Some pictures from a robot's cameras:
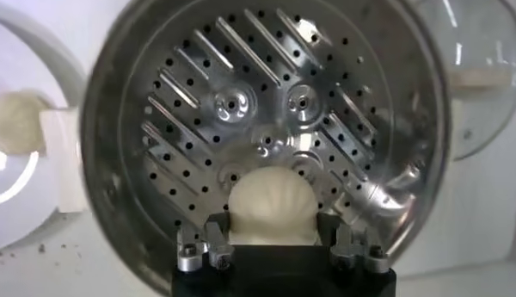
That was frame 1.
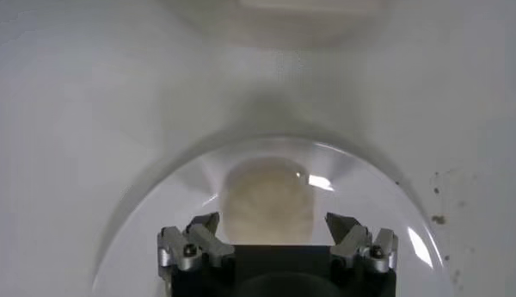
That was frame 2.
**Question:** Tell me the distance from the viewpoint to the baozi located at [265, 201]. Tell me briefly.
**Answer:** The depth is 25.4 centimeters.

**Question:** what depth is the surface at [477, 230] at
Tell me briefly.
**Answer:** About 28.1 centimeters.

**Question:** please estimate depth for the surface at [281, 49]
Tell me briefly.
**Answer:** The surface at [281, 49] sits about 27.8 centimeters away.

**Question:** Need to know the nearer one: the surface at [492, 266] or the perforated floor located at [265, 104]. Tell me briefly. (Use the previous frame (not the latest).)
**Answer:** The perforated floor located at [265, 104] is closest.

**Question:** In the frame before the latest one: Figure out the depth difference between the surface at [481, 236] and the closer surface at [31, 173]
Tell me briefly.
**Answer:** Around 17.2 centimeters, I think.

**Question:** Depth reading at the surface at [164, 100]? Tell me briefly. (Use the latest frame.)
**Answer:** Around 26.3 centimeters.

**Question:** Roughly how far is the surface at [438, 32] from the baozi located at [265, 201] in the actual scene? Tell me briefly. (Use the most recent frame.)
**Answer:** About 25.6 centimeters.

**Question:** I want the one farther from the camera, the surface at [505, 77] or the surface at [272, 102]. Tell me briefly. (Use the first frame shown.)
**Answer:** The surface at [505, 77] is farther.

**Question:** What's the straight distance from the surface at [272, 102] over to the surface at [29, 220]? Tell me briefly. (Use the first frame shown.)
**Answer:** Around 37.5 centimeters, point to point.

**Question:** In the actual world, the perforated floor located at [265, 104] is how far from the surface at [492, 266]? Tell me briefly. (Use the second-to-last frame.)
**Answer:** Somewhere around 60.0 centimeters.

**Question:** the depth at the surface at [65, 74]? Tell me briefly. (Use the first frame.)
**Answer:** Roughly 36.7 centimeters from the viewpoint.

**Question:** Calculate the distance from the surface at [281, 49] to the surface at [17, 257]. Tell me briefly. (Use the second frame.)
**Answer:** Estimated: 30.0 centimeters.

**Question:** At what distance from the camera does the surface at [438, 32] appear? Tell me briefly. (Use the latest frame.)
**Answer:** Its depth is about 29.8 centimeters.

